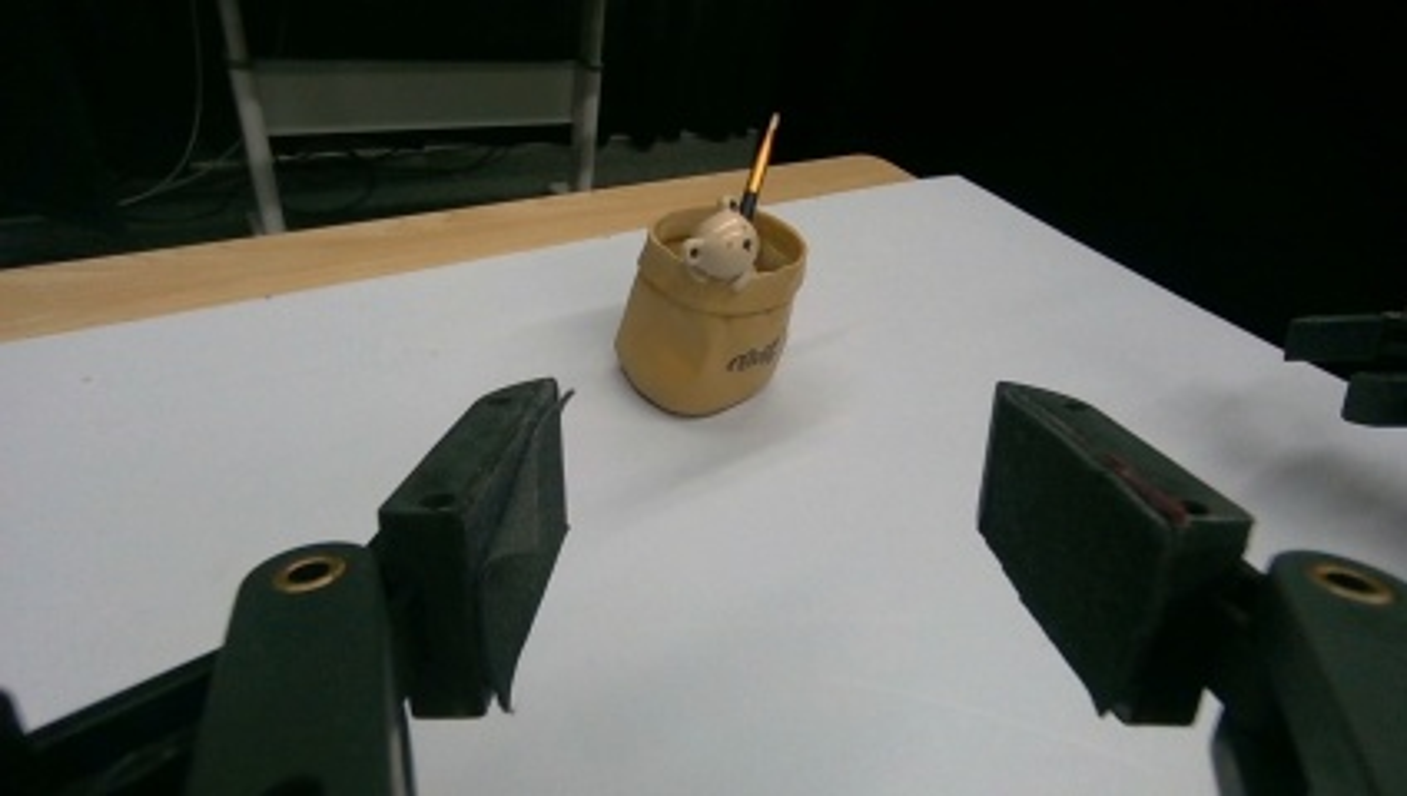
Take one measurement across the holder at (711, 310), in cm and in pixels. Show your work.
Physical span ≈ 7.5 cm
Edge pixels: (632, 290), (786, 330)
Span in pixels = sqrt((786 - 632)^2 + (330 - 290)^2) = 159 px
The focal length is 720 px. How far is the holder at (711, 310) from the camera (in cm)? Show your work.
Depth = focal length * physical span / span in pixels = 720 * 7.5 / 159 = 34.0 cm
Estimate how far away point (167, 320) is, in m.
0.336
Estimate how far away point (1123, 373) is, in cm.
46.2
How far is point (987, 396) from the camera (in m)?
0.413
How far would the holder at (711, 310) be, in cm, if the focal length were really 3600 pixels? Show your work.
Depth = focal length * physical span / span in pixels = 3600 * 7.5 / 159 = 169.8 cm
